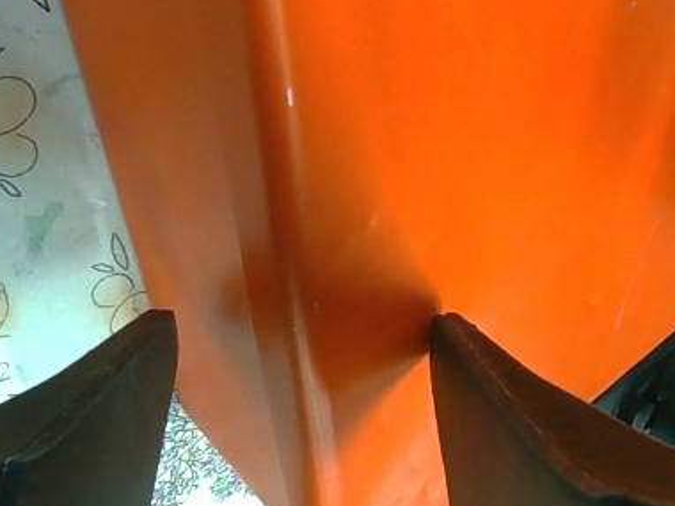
Ranking the spot at [436, 354] and the spot at [194, 7] by distance from the camera, which comes out farther?
A. the spot at [436, 354] B. the spot at [194, 7]
A. the spot at [436, 354]

Need depth of the spot at [105, 327] from the camera.
A. 47.5 centimeters B. 17.2 centimeters C. 28.6 centimeters
B. 17.2 centimeters

Compute the depth of the spot at [576, 295] in camera coordinates.
A. 29.4 centimeters B. 17.6 centimeters
B. 17.6 centimeters

